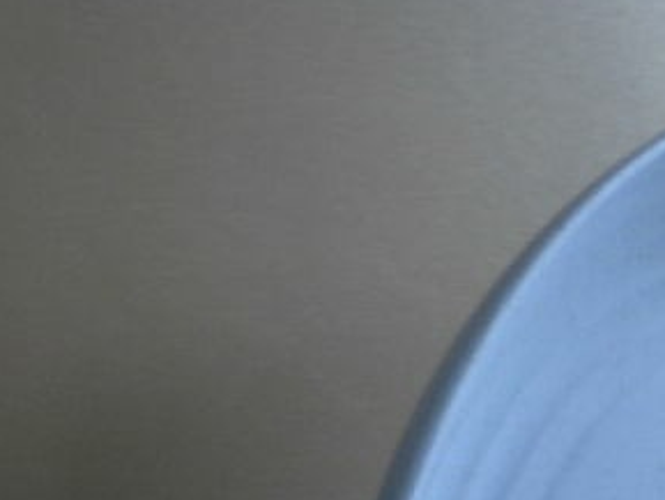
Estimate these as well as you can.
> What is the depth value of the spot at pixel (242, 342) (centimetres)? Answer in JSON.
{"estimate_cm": 25.6}
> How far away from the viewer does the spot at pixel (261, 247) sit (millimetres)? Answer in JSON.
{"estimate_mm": 257}
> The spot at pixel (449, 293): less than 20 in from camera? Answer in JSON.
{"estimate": true}
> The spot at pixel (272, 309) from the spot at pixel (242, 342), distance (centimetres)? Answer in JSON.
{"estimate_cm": 1.1}
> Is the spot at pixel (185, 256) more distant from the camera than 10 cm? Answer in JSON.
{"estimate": true}
